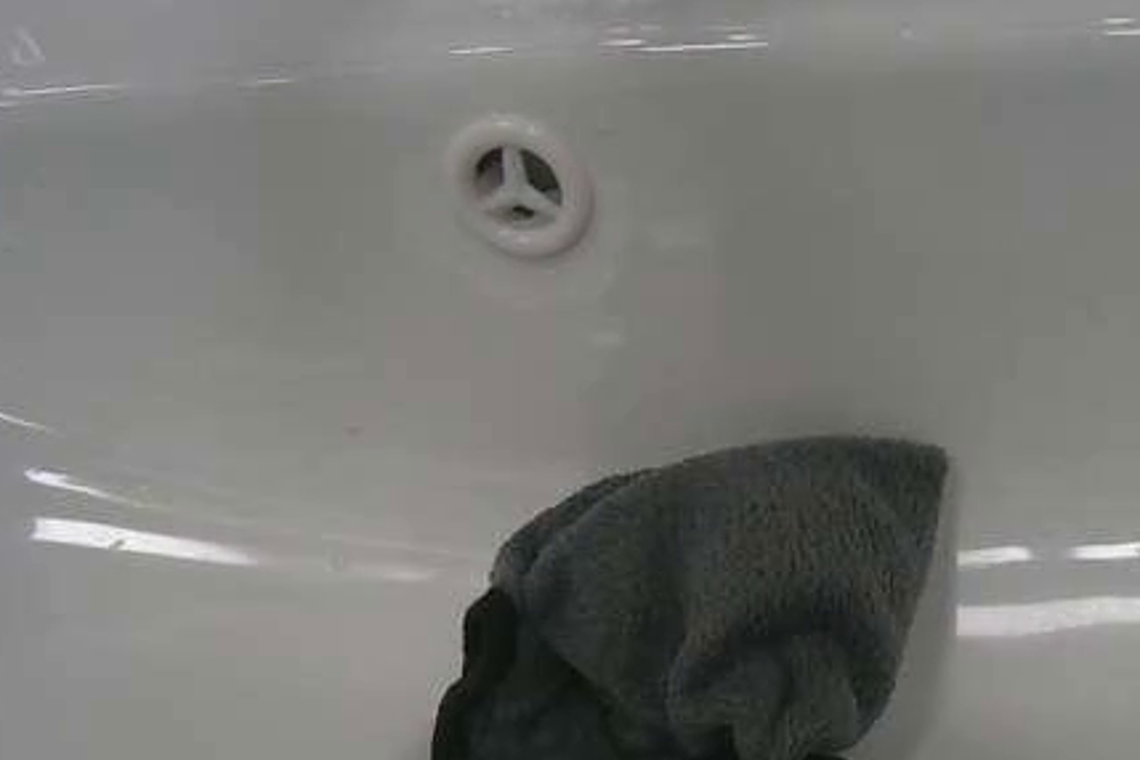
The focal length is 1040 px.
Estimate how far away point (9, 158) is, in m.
0.210
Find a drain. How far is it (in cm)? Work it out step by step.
Pixel: (522, 182)
Edges: (497, 116), (546, 254)
Apparent size = sqrt((546 - 497)^2 + (254 - 116)^2) = 146 px
Actual size ≈ 2.6 cm
Depth = focal length * actual size / apparent size = 1040 * 2.6 / 146 = 18.5 cm
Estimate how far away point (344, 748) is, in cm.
23.8
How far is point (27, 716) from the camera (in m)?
0.253
